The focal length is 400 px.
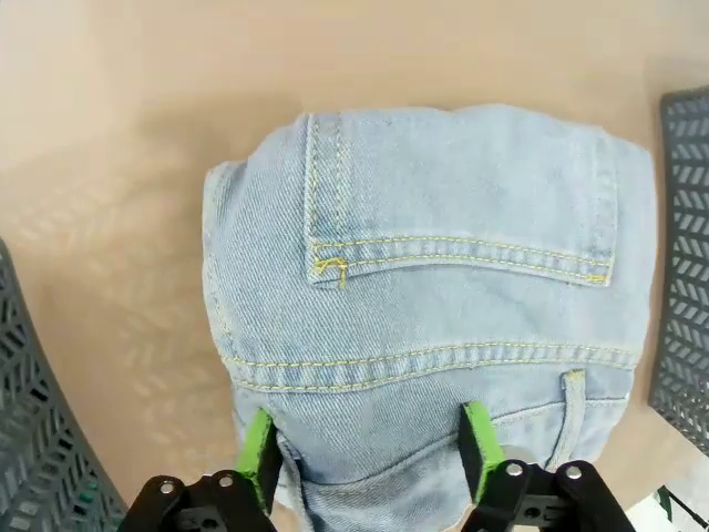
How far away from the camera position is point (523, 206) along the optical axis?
0.419ft

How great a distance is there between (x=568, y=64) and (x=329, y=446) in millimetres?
244

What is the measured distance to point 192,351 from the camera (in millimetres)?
203

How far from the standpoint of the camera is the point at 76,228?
176 mm

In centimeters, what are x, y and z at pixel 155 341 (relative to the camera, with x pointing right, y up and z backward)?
(-10.7, -3.9, -19.8)

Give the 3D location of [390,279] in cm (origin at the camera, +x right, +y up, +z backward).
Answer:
(1.1, -0.3, -11.8)

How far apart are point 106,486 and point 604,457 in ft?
1.342

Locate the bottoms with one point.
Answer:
(443, 288)

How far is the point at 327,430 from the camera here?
0.373 feet

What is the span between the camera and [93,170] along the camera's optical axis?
6.76 inches

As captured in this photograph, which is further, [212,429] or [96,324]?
[212,429]

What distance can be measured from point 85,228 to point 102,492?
0.172 m

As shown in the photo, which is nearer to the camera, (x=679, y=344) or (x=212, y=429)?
(x=212, y=429)

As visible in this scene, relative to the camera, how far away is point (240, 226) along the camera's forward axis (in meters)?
0.111

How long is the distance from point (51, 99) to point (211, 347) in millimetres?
165

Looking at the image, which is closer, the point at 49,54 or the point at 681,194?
the point at 49,54

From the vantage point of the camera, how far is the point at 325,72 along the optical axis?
18.2cm

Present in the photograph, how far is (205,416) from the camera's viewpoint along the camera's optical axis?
0.698 feet
